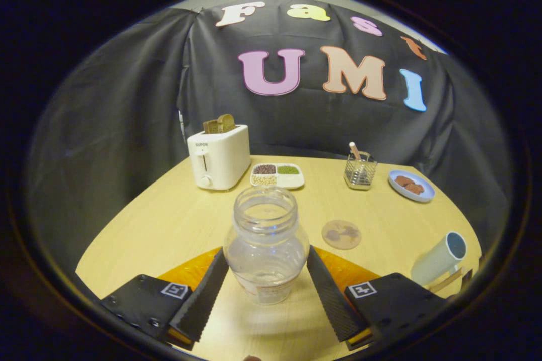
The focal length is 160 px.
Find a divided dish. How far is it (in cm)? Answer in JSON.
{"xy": [277, 175], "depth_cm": 46.5}
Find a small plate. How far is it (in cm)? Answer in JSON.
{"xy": [411, 186], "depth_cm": 43.2}
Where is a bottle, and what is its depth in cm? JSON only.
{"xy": [266, 250], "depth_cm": 10.2}
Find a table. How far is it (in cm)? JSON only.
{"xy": [164, 220], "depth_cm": 30.6}
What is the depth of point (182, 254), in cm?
23.5
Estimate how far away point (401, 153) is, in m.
0.705
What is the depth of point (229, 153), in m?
0.370
